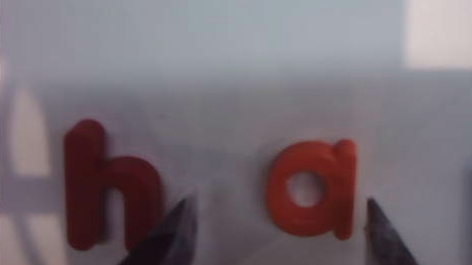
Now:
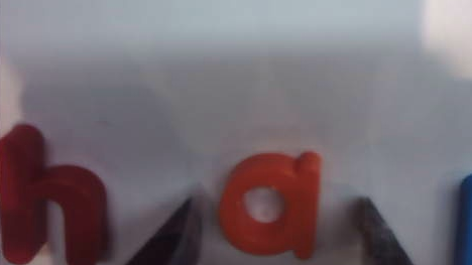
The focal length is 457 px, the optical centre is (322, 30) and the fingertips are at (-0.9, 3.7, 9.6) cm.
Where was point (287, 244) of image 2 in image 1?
[327, 225]
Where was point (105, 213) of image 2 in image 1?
[160, 198]
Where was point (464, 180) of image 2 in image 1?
out of view
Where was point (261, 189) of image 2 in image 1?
[302, 174]
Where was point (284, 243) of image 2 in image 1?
[324, 225]
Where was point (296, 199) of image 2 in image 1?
[334, 182]
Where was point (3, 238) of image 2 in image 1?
[68, 223]
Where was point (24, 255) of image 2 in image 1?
[87, 240]
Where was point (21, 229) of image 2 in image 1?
[84, 215]
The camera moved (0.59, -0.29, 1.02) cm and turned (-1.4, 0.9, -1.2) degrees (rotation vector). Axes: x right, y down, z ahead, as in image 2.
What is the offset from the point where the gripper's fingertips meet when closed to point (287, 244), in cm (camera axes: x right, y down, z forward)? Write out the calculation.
In image 1: (327, 225)
Lens distortion: small
With the camera's turn undone = (327, 225) rotated by (1.4, -0.9, 1.2) degrees = (316, 212)
Shift in y = 212 - 244 = -32 px
Pixels from centre = 212 - 30 = 182 px
Depth = (focal length * move down - pixels from centre * move ahead) / shift = (457 * (-0.29) - 182 * 1.02) / (-32) = (-132.53 - 185.64) / (-32) = -318.17 / (-32) = 9.9 cm
Right of the camera = (x - centre x) * depth / focal length = (287 - 322) * 9.9 / 457 = -0.8 cm
Down from the camera = (y - centre y) * depth / focal length = (244 - 30) * 9.9 / 457 = 4.6 cm
Offset = (right, down, depth) - fingertips = (-0.8, 4.6, 9.9) - (-0.9, 3.7, 9.6) = (0.1, 0.9, 0.3) cm
Would closing now pinch that exact spot? yes
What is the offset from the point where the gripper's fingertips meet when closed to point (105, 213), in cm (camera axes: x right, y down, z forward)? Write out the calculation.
In image 1: (160, 198)
Lens distortion: small
With the camera's turn undone = (160, 198) rotated by (1.4, -0.9, 1.2) degrees = (150, 183)
Shift in x = 150 - 105 = 45 px
Pixels from centre = 150 - 322 = -172 px
Depth = (focal length * move right - pixels from centre * move ahead) / shift = (457 * 0.59 - (-172) * 1.02) / 45 = (269.63 - (-175.44)) / 45 = 445.07 / 45 = 9.9 cm
Right of the camera = (x - centre x) * depth / focal length = (105 - 322) * 9.9 / 457 = -4.7 cm
Down from the camera = (y - centre y) * depth / focal length = (213 - 30) * 9.9 / 457 = 4.0 cm
Offset = (right, down, depth) - fingertips = (-4.7, 4.0, 9.9) - (-0.9, 3.7, 9.6) = (-3.8, 0.3, 0.3) cm
Would closing now pinch that exact spot? maybe
